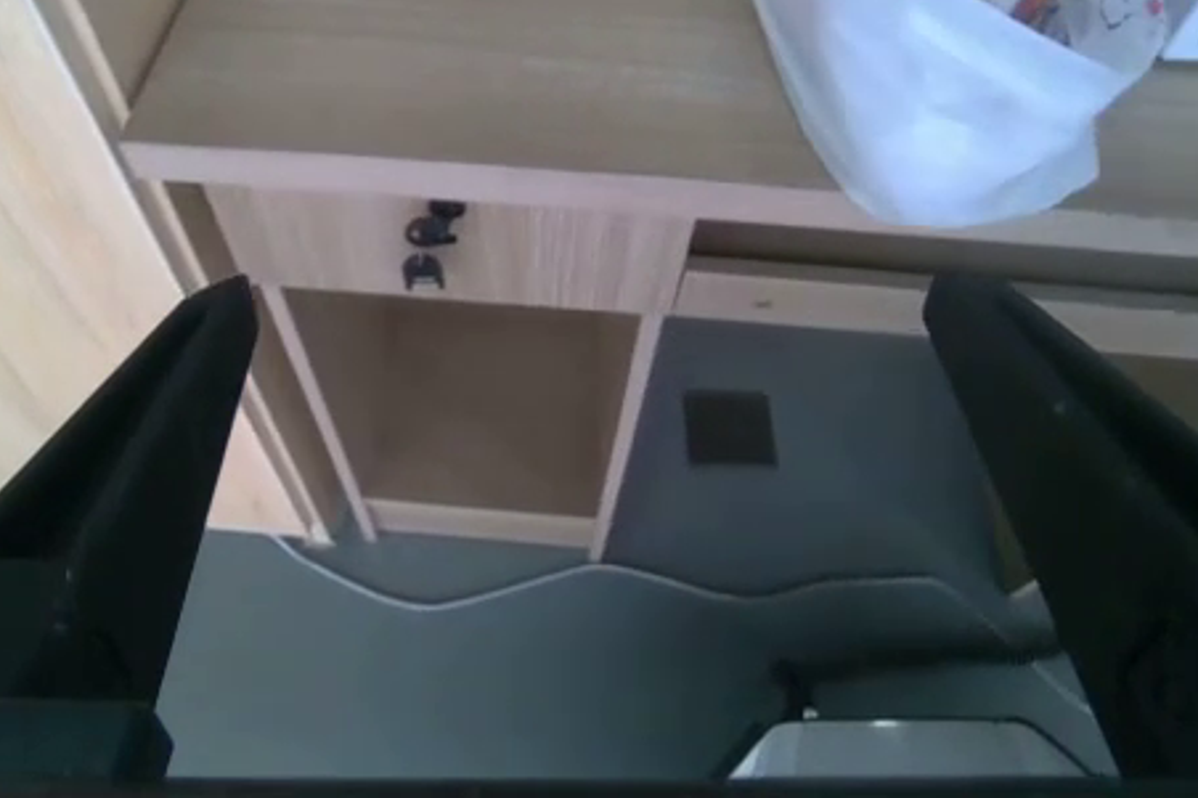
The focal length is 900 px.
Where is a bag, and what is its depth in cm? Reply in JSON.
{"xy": [950, 104], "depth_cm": 38.5}
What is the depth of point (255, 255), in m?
0.579
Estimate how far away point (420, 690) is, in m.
1.012
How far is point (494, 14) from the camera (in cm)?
54.1
